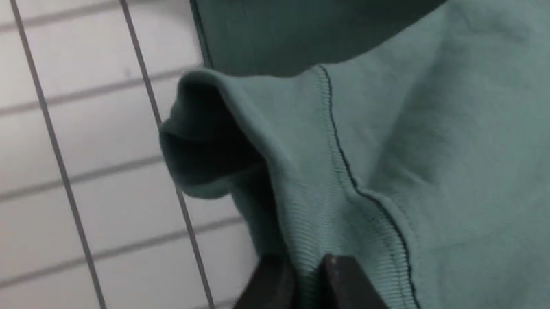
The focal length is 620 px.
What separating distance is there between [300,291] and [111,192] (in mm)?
200

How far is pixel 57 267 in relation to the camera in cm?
28.4

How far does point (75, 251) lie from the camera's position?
0.285 metres

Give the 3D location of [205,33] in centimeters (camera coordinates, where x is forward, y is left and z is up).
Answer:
(28.7, 3.2, 5.6)

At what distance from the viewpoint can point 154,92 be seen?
0.289 metres

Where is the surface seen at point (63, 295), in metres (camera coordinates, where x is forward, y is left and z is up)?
(0.284, 0.095, -0.064)

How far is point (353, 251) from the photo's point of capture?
133 mm

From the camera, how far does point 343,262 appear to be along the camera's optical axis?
0.111 metres

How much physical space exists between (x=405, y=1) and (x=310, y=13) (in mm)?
44

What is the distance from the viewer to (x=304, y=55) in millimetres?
280

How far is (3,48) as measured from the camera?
0.284 m

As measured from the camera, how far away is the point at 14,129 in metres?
0.283

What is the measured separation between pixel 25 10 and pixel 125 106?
6.2cm

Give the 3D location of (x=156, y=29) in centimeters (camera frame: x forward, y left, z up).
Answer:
(28.9, 5.5, 5.8)

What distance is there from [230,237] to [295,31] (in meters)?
0.100

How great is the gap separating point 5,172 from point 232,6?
126 millimetres

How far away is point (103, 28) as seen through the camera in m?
0.287

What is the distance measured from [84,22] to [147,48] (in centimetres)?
3.1
